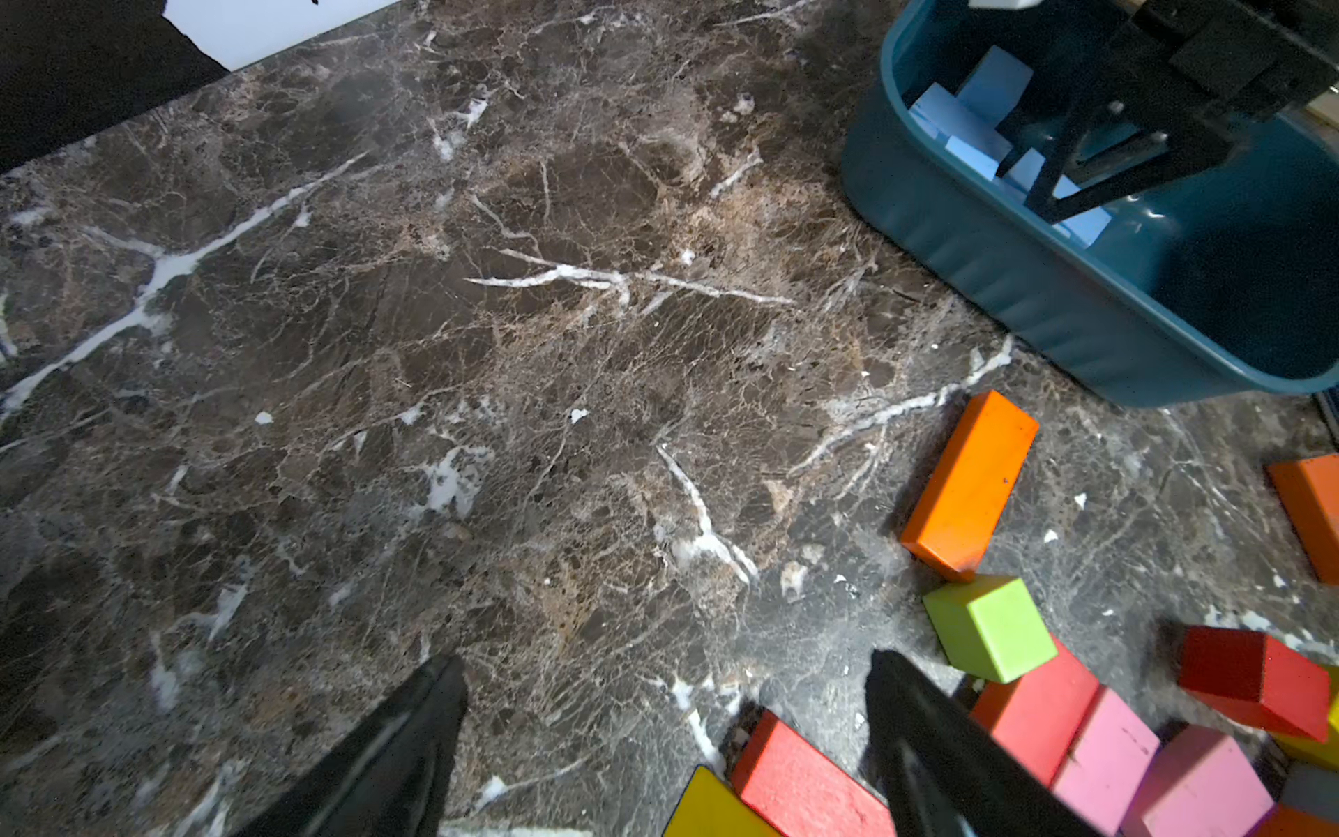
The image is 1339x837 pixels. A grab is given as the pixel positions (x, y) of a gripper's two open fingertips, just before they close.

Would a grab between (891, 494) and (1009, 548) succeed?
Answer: Yes

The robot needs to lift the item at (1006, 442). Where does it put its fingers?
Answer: [[890, 494], [1004, 537]]

